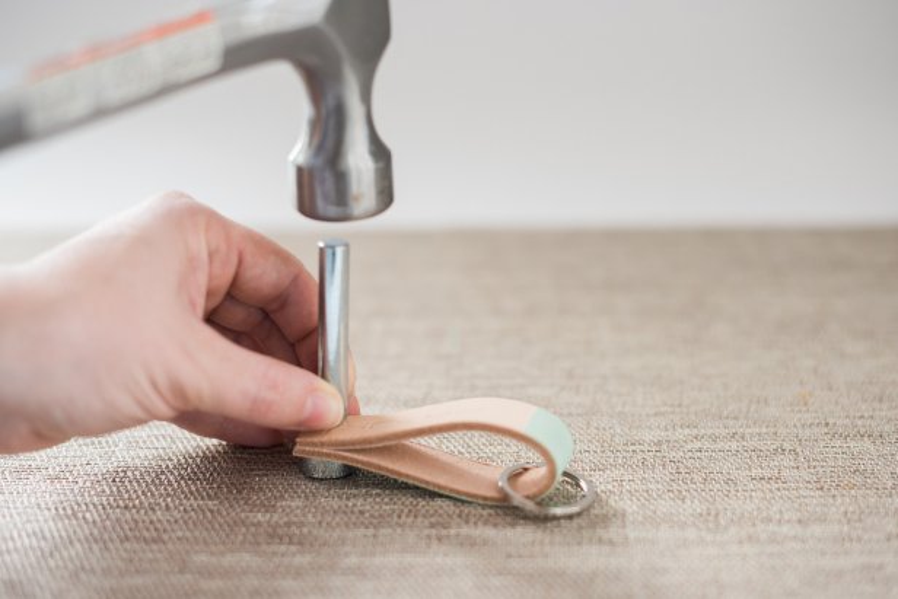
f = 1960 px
Work out how far the metal key ring at column 547, row 509 is from the label on hammer handle at column 121, row 72. In inches, please. Digits only.

7

Estimate how far the leather loop at column 442, row 465 lies from point column 327, row 331 in the physical scene. In inches, please. Digits only.

2

What's the depth to the metal key ring? In inches, please. Digits only.

23

Estimate how far from the lens the label on hammer handle is. In inches, please. Digits only.

19

Give me the range from the camera to the leather loop. In inches, please. Digits only.

24

Estimate depth: the metal rivet setter tool. In inches, please. Digits only.

23

How far does the camera sit from point column 327, row 331? In inches, please. Digits only.

23

